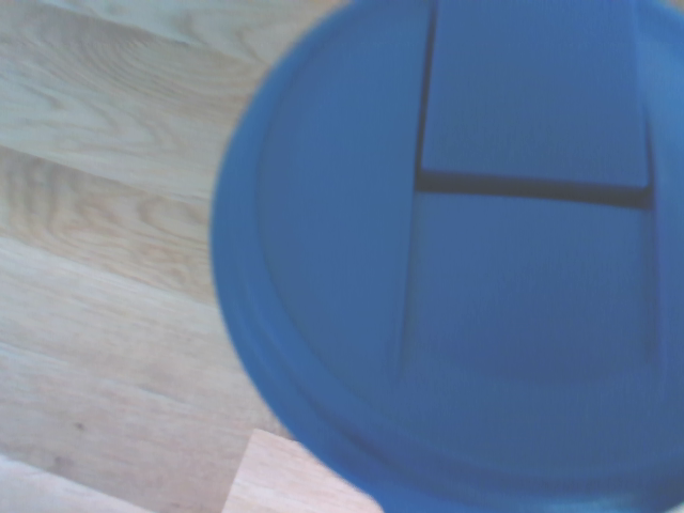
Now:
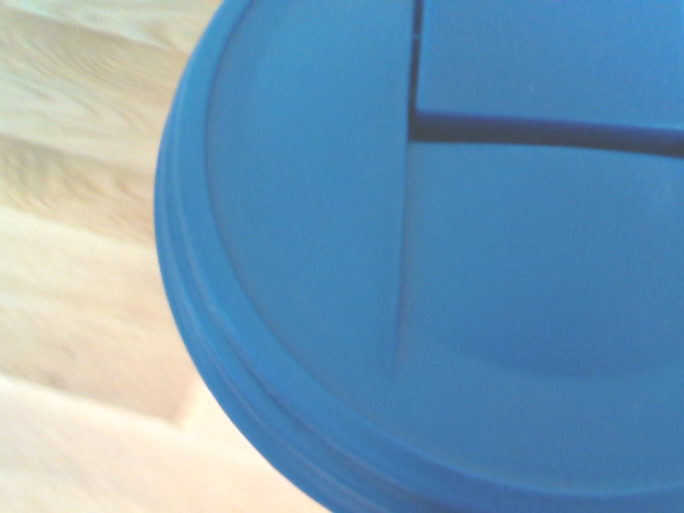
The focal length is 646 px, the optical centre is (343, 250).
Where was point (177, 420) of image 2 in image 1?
out of view
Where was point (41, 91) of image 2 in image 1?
[53, 98]
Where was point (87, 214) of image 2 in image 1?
[104, 251]
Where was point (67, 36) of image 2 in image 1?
[85, 31]
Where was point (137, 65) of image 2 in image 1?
[166, 66]
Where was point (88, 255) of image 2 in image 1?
[104, 303]
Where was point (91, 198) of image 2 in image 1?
[109, 231]
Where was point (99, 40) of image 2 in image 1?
[123, 35]
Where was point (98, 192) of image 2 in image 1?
[118, 224]
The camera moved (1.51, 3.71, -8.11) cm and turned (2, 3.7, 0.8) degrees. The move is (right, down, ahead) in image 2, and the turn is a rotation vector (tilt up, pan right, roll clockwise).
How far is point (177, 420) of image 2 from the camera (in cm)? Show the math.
In image 1: out of view, so can't triangulate
Depth by eye: about 37.2 cm
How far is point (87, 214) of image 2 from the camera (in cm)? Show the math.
In image 1: (104, 251)
Lens distortion: small
Without the rotation = (104, 251) rotated by (-2, -3.7, -0.8) degrees = (55, 278)
Parallax in y = 278 - 214 = 64 px
Pixels from centre = 278 - 250 = 28 px
Depth = (focal length * move down - pixels from centre * move ahead) / parallax = (646 * 3.71 - 28 * (-8.11)) / 64 = (2396.66 - (-227.08)) / 64 = 2623.74 / 64 = 41.0 cm
